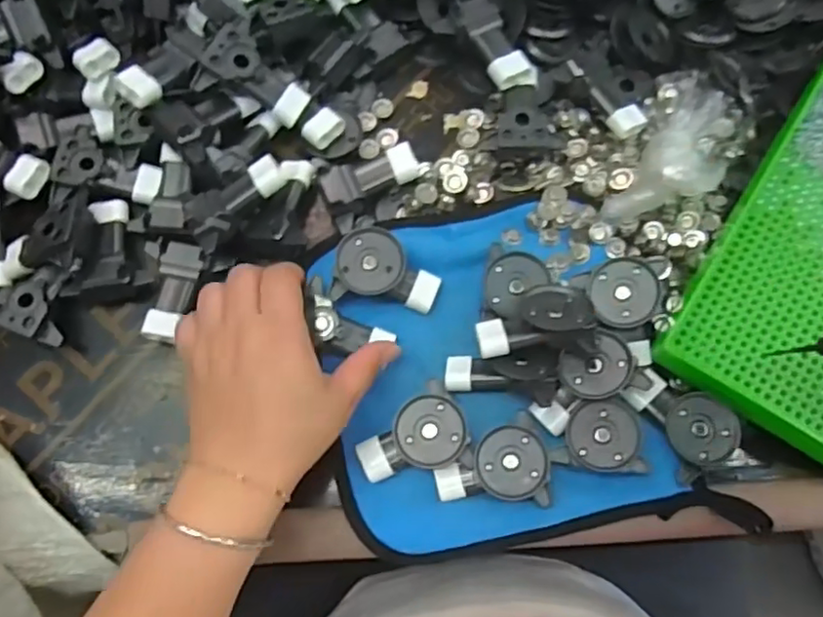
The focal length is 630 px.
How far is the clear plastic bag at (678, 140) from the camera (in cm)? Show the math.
Opposite edges: (697, 74), (619, 224)
Actual span ≈ 10.9 cm
Apparent span = √((697 - 619)² + (224 - 74)²) = 169 px
Distance from the camera = focal length × actual span / apparent span = 630 × 10.9 / 169 = 40.6 cm
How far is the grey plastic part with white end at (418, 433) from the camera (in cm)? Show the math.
Opposite edges: (358, 466), (464, 417)
Actual span ≈ 6.9 cm
Apparent span = √((464 - 358)² + (466 - 417)²) = 117 px
Distance from the camera = focal length × actual span / apparent span = 630 × 6.9 / 117 = 37.2 cm
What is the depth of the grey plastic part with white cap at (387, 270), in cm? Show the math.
Opposite edges: (334, 251), (441, 282)
Actual span ≈ 7.0 cm
Apparent span = √((441 - 334)² + (282 - 251)²) = 111 px
Distance from the camera = focal length × actual span / apparent span = 630 × 7.0 / 111 = 39.7 cm
